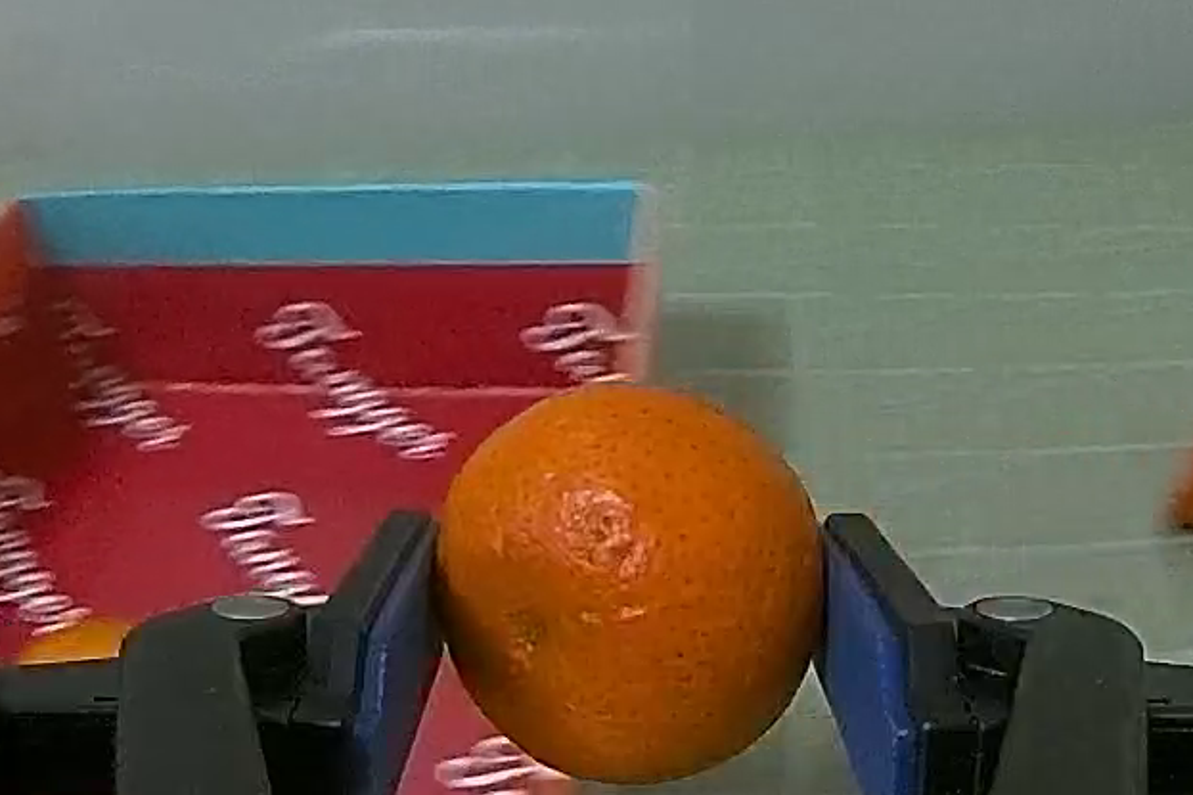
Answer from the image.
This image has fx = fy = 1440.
| the orange span across (mm) | 36 |
| nearer item, the red box vs the orange | orange |
| d(the orange at (x=627, y=581), the red box at (x=173, y=472)) (mm) | 234 |
